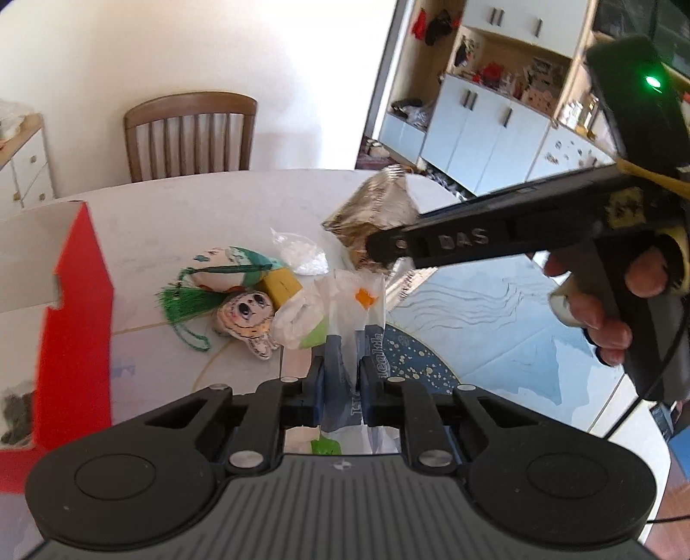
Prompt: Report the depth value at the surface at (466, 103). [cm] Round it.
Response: 200 cm

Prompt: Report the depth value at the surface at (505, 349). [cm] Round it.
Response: 33 cm

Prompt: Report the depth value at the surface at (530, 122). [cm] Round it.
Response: 163 cm

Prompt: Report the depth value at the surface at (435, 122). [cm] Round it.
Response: 231 cm

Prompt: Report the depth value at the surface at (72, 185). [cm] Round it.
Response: 82 cm

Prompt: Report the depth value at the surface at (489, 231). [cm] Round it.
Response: 11 cm

